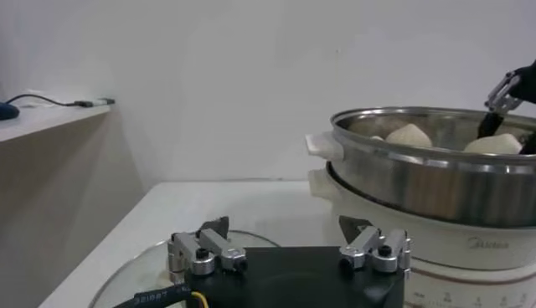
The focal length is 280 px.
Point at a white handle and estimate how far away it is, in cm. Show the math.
Pixel: (324, 147)
Opposite edges: (307, 150), (340, 144)
Size in pixels = sqrt((340 - 307)**2 + (150 - 144)**2) = 34 px
Real size ~ 4.3 cm
Distance = focal length * real size / size in pixels = 280 * 4.3 / 34 = 35.4 cm
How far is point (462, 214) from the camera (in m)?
0.264
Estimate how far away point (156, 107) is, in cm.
67.1
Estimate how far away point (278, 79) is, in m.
0.644
